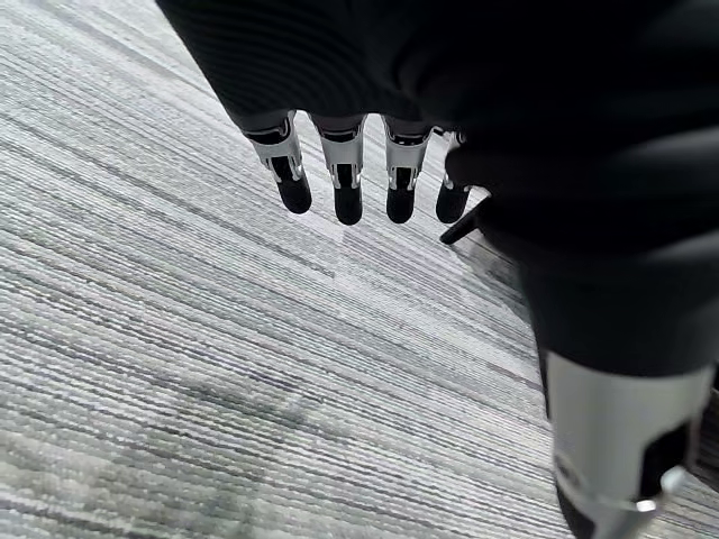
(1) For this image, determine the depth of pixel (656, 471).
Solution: 7.0 cm
